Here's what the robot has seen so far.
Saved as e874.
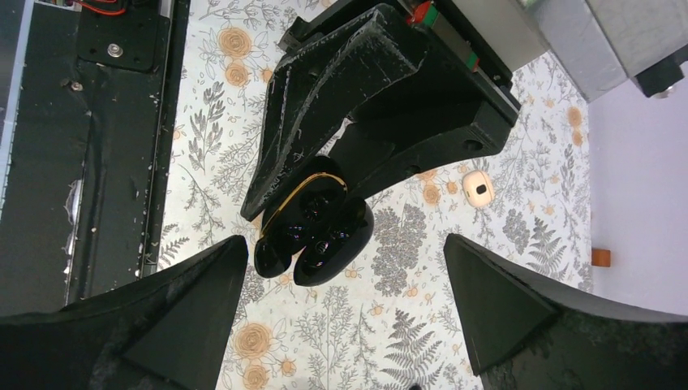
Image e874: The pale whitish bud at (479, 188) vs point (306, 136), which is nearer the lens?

Point (306, 136).

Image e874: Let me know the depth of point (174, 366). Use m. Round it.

0.09 metres.

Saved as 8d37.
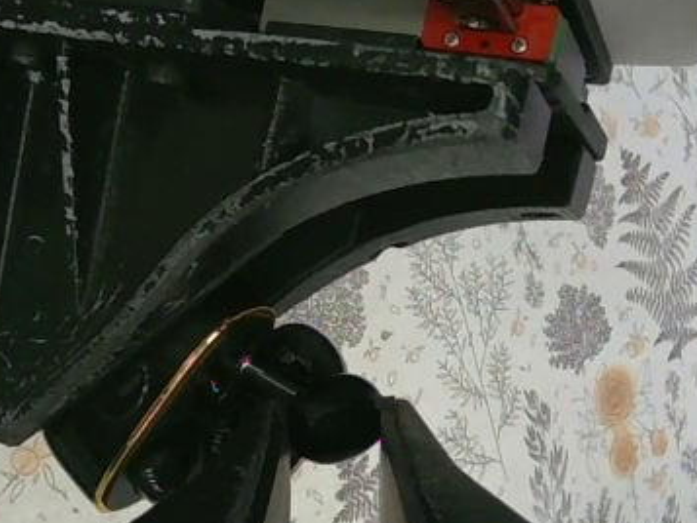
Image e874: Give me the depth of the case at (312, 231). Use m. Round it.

0.17 metres.

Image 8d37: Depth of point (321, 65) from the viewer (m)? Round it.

0.12 metres.

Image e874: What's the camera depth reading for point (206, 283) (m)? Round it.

0.11 metres.

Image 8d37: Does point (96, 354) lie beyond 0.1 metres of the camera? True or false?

True.

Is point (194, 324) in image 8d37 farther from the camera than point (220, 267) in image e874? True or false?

True.

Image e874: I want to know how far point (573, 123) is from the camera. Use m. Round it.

0.65 metres.

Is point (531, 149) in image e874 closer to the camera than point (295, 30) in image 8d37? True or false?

False.

